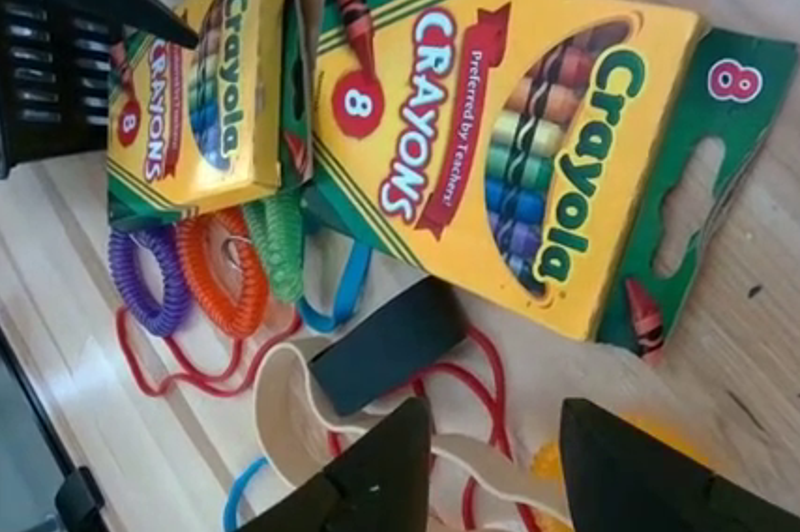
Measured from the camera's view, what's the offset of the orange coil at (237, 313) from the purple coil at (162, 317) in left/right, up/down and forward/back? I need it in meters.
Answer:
0.043 to the right, 0.001 up, 0.035 back
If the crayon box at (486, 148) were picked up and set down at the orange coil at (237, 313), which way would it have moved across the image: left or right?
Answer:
left
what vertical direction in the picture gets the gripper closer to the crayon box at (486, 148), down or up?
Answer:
up
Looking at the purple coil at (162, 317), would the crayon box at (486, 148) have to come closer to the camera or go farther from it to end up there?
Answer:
farther
